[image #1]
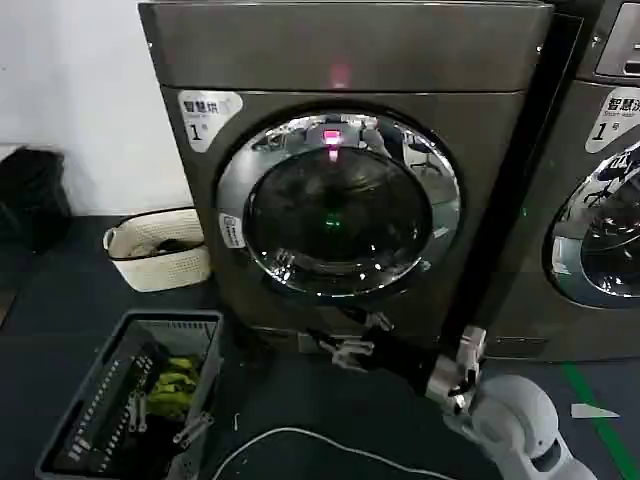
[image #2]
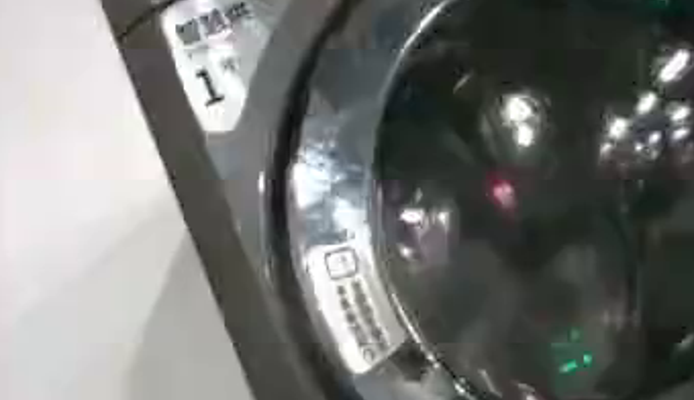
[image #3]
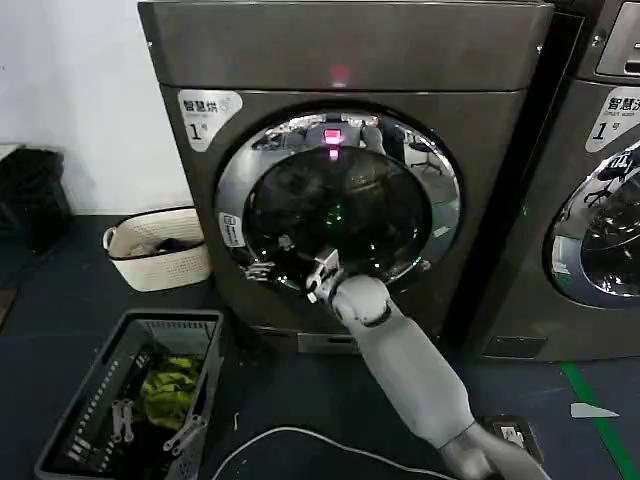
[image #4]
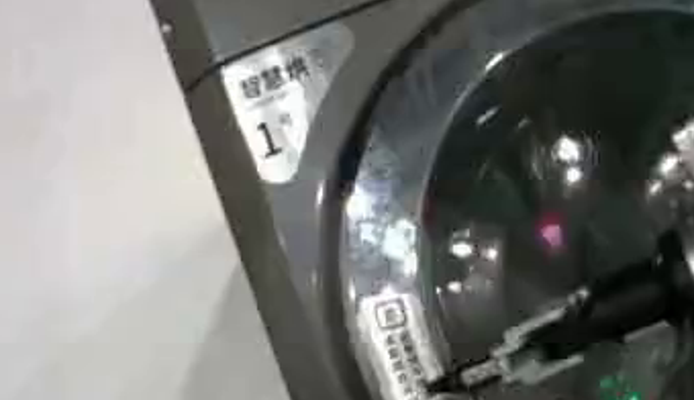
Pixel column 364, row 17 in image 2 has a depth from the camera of 63.8 cm.
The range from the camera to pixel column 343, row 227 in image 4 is 60.9 cm.
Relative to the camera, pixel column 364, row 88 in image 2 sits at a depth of 61.9 cm.
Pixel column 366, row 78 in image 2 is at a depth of 62.1 cm.
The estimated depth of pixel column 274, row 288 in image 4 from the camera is 62.4 cm.
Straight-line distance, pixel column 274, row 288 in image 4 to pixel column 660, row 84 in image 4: 41.3 cm.
